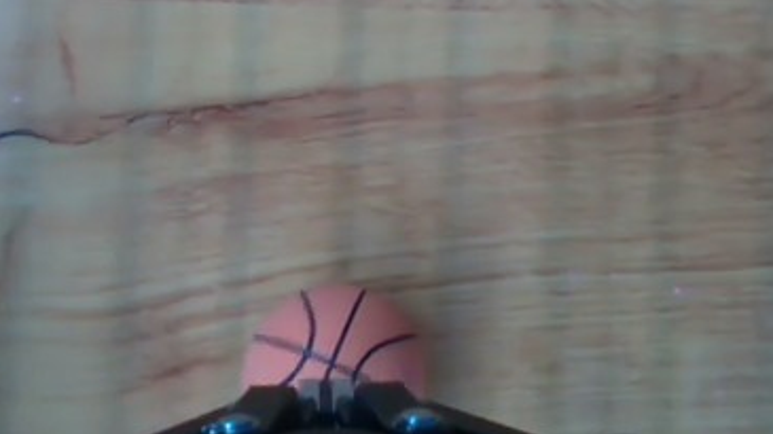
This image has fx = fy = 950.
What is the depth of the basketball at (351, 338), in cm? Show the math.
Physical size ≈ 5.8 cm
Edge pixels: (254, 334), (422, 342)
Size in the image = √((422 - 254)² + (342 - 334)²) = 168 px
Depth = focal length × physical size / size in the image = 950 × 5.8 / 168 = 32.8 cm
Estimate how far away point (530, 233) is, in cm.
36.1
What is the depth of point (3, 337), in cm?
35.0
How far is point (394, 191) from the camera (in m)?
0.360
